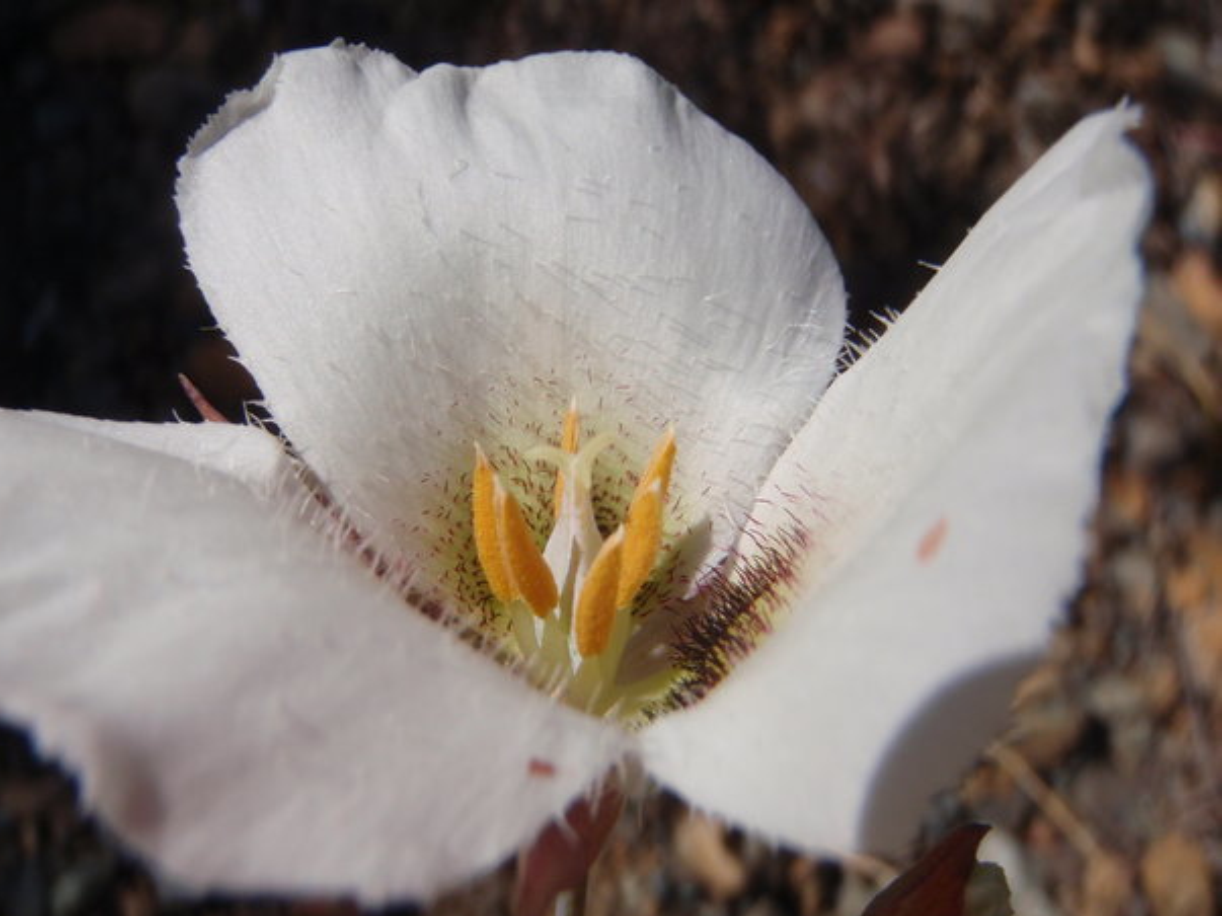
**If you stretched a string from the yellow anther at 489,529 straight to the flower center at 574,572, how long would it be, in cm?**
0.6 cm

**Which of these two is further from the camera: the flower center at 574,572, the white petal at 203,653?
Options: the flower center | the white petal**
the flower center

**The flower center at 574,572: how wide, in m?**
0.008 m

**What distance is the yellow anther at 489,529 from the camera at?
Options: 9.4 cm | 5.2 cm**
9.4 cm

